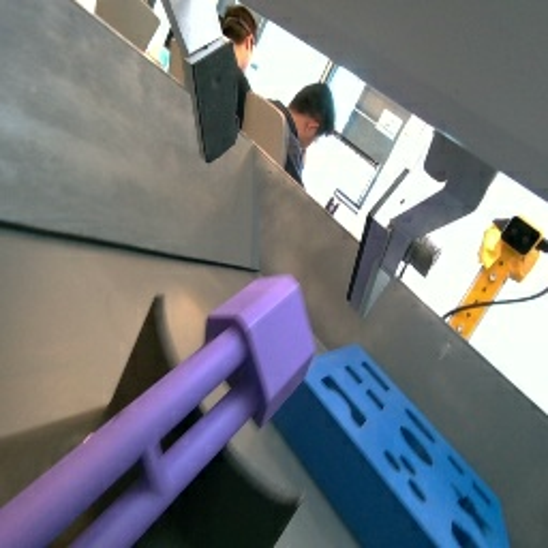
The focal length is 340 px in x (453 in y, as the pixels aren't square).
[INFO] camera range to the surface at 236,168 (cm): 61.8
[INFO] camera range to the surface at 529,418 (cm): 46.5
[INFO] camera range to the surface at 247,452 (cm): 27.9
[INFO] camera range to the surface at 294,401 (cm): 32.0
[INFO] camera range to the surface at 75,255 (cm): 32.2
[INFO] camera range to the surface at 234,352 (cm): 16.4
